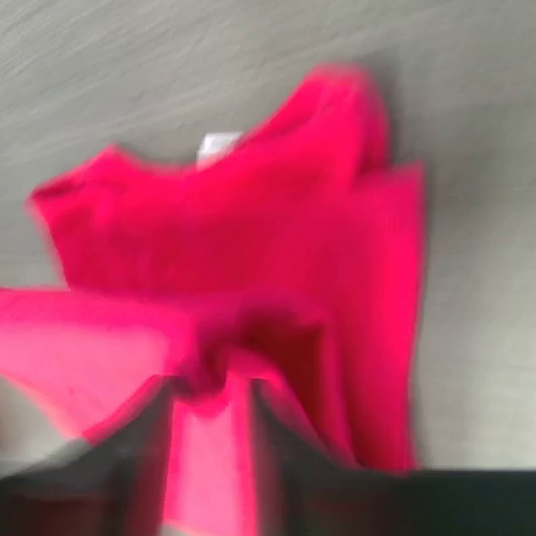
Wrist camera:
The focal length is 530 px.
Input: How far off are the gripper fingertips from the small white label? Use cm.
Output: 14.4 cm.
